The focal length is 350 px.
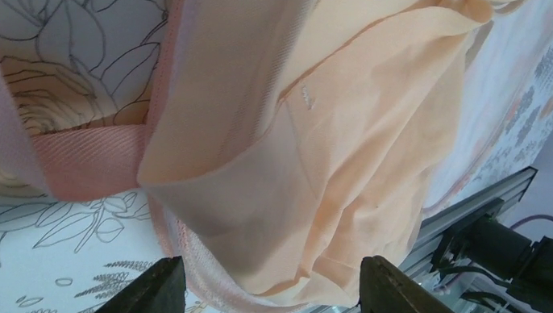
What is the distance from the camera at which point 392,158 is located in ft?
0.506

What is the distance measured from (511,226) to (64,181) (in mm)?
854

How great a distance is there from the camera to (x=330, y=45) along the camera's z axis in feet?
0.316

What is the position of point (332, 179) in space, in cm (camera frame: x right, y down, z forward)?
(2.0, 0.8, 12.7)

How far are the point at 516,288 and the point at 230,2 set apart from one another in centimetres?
49.5

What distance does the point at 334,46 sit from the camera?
0.321 feet

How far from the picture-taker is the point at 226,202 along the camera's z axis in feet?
0.266

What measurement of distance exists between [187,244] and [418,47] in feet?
0.348

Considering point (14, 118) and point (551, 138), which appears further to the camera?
point (551, 138)

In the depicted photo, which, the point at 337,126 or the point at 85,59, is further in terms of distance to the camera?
the point at 337,126

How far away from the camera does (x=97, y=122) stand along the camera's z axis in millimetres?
95

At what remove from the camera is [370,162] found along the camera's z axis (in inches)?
5.29

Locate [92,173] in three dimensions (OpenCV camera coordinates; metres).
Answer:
(-0.054, 0.005, 0.100)

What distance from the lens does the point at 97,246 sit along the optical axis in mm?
115

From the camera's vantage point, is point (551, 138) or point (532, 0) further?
point (551, 138)

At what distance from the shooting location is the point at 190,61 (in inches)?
3.08

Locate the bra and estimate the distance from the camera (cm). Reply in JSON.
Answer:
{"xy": [341, 117], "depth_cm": 11.2}
